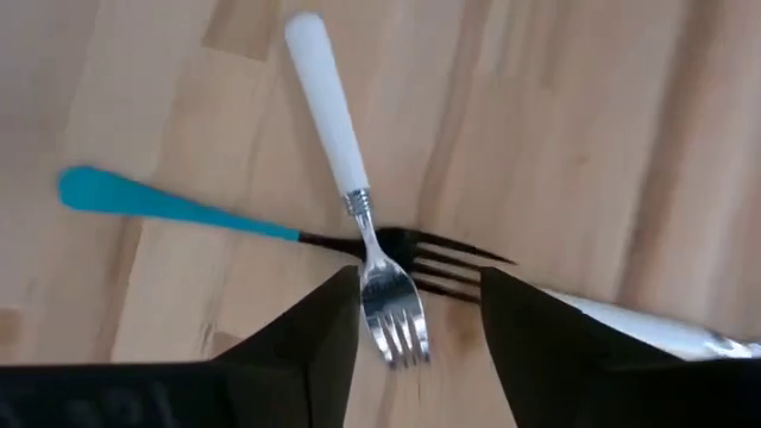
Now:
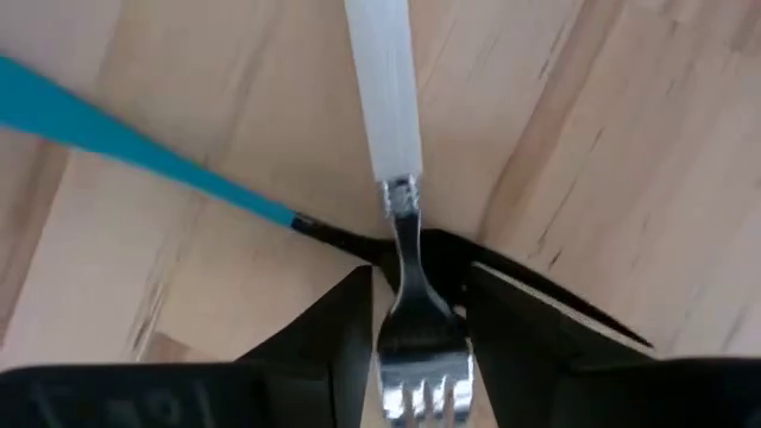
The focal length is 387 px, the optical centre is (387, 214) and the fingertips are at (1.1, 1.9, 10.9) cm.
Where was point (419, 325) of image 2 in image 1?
[383, 282]
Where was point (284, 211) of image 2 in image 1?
[291, 231]
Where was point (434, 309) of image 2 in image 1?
[391, 270]
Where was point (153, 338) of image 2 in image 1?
[216, 337]
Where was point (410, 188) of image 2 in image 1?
[362, 195]
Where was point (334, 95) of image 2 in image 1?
[310, 153]
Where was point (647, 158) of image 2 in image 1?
[509, 157]
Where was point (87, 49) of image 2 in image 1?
[148, 152]
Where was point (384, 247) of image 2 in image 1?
[359, 243]
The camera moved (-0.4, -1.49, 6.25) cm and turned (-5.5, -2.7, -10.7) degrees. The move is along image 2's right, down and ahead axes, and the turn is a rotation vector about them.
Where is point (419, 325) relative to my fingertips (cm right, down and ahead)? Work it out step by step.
In image 1: (383, 282)
Lens distortion: small
With the camera's turn undone = (383, 282) rotated by (5.5, 2.7, 10.7) degrees = (392, 244)
Disparity in y = 244 − 325 = -81 px
Pixels from centre = 244 − 214 = 30 px
Depth = (focal length × move down − pixels from centre × move ahead) ÷ disparity = (387 × (-1.49) − 30 × 6.25) ÷ (-81) = (-576.63 − 187.5) ÷ (-81) = -764.13 ÷ (-81) = 9.4 cm
Right of the camera = (x − centre x) × depth ÷ focal length = (419 − 387) × 9.4 ÷ 387 = 0.8 cm
Down from the camera = (y − centre y) × depth ÷ focal length = (325 − 214) × 9.4 ÷ 387 = 2.7 cm
From the fingertips = (right, down, depth) − fingertips = (0.8, 2.7, 9.4) − (1.1, 1.9, 10.9) = (-0.3, 0.8, -1.5) cm
Would closing now pinch that exact spot? yes
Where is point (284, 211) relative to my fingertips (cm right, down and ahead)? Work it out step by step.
In image 1: (291, 231)
Lens distortion: small
With the camera's turn undone = (291, 231) rotated by (5.5, 2.7, 10.7) degrees = (312, 178)
Disparity in y = 178 − 211 = -33 px
Pixels from centre = 178 − 214 = -36 px
Depth = (focal length × move down − pixels from centre × move ahead) ÷ disparity = (387 × (-1.49) − (-36) × 6.25) ÷ (-33) = (-576.63 − (-225)) ÷ (-33) = -351.63 ÷ (-33) = 10.7 cm
Right of the camera = (x − centre x) × depth ÷ focal length = (284 − 387) × 10.7 ÷ 387 = -2.8 cm
Down from the camera = (y − centre y) × depth ÷ focal length = (211 − 214) × 10.7 ÷ 387 = -0.1 cm
From the fingertips = (right, down, depth) − fingertips = (-2.8, -0.1, 10.7) − (1.1, 1.9, 10.9) = (-3.9, -2.0, -0.2) cm
Would closing now pinch that exact spot? no
